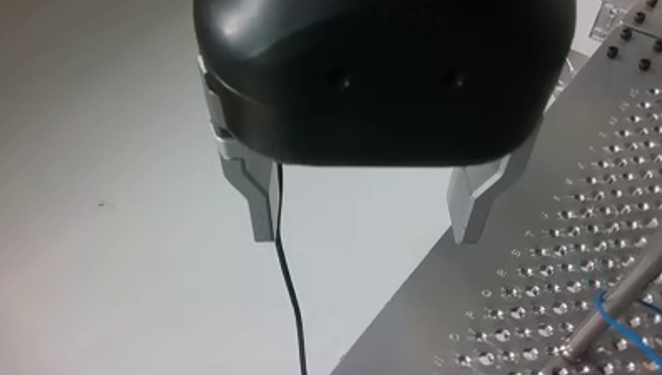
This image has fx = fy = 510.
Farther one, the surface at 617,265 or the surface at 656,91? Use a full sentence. For the surface at 617,265 versus the surface at 656,91, the deeper object is the surface at 656,91.
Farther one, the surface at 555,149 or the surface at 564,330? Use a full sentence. For the surface at 555,149 versus the surface at 564,330, the deeper object is the surface at 555,149.
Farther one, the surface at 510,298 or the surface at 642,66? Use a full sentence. For the surface at 510,298 versus the surface at 642,66, the deeper object is the surface at 642,66.
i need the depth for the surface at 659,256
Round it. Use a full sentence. The camera is separated from the surface at 659,256 by 9 in.
